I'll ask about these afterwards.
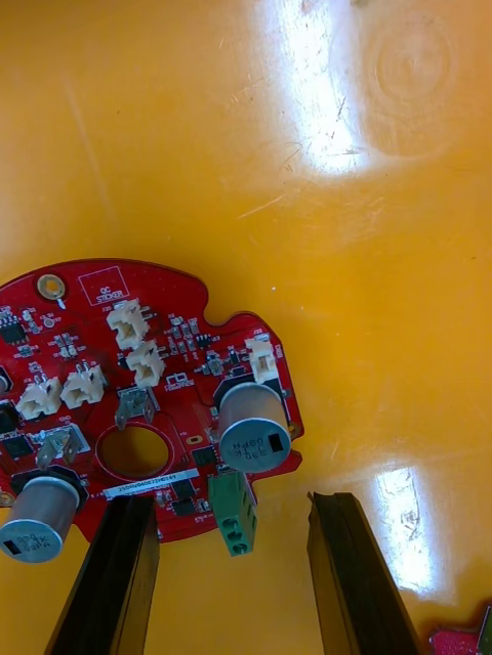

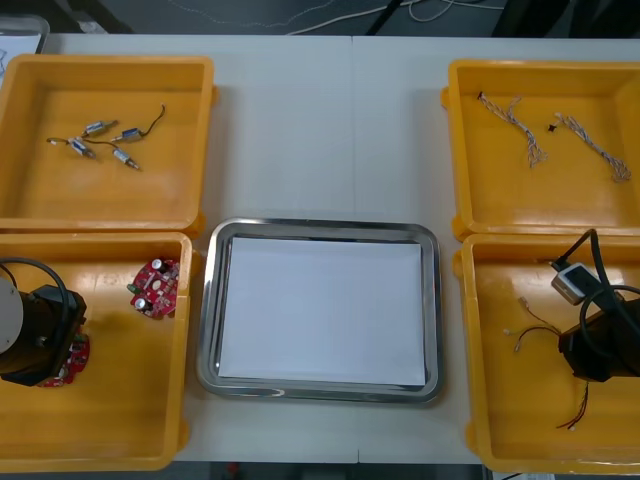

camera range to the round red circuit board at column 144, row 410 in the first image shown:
9.8 cm.
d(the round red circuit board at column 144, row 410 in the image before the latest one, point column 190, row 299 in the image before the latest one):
3.0 cm.
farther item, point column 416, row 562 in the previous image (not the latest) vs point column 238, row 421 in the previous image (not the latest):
Point column 416, row 562 in the previous image (not the latest).
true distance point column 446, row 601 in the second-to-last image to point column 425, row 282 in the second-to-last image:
10.9 cm.
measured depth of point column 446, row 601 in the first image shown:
13.2 cm.
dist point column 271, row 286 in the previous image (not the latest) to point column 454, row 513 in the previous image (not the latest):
9.2 cm.
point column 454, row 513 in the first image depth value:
12.3 cm.
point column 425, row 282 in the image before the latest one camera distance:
10.4 cm.
